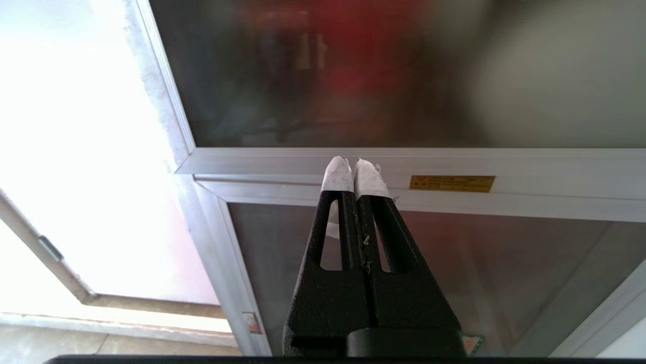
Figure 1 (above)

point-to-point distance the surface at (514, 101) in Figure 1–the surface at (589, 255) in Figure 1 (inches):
10
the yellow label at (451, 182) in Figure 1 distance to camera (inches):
14
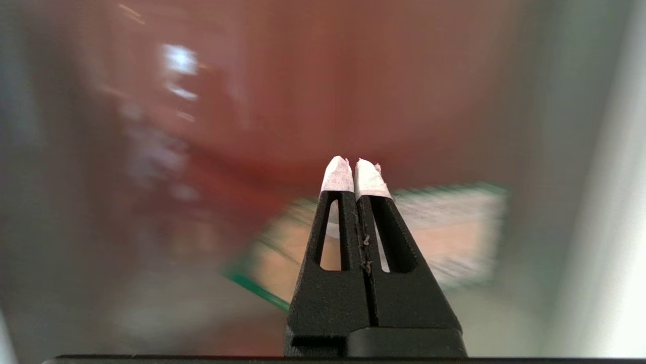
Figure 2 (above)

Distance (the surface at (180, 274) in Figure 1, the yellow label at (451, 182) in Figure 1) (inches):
33
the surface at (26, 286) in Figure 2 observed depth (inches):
9
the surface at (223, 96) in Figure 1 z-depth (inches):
13
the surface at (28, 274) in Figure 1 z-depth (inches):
38
